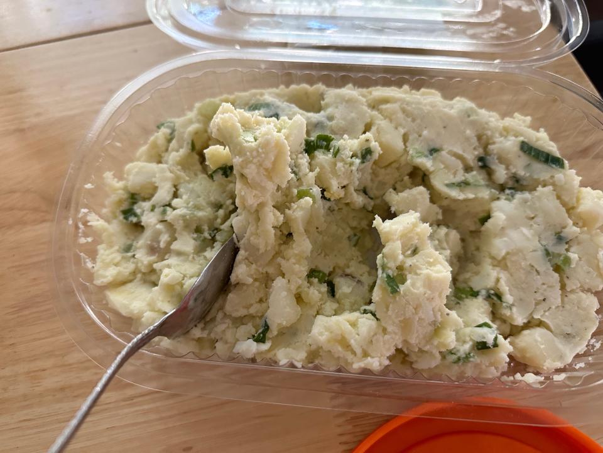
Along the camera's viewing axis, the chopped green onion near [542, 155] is eight inches out.
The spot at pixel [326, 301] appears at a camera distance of seven inches.
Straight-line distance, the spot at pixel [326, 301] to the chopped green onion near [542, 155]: three inches.
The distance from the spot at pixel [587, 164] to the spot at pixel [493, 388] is four inches.
